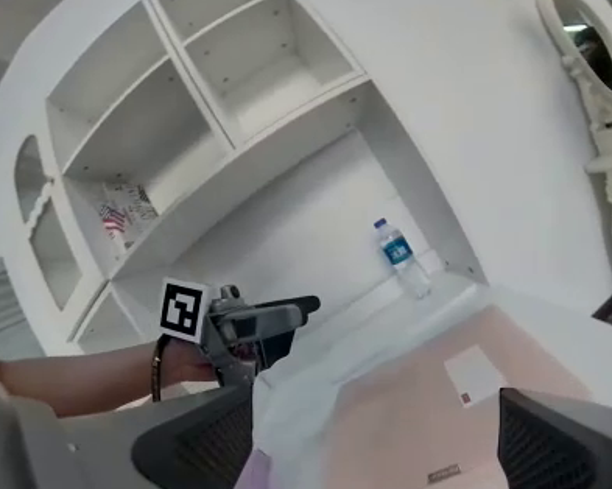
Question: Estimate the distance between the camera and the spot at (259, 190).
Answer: 714 millimetres

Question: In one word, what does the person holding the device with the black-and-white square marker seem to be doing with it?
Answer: Gripping

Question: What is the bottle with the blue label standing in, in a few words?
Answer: A white shelf unit

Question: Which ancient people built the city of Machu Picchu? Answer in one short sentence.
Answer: The Inca built Machu Picchu.

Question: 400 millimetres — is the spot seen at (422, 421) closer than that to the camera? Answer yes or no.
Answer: Yes

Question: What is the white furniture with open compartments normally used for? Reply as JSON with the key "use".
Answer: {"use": "storing and displaying things"}

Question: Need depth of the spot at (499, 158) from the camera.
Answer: 579 millimetres

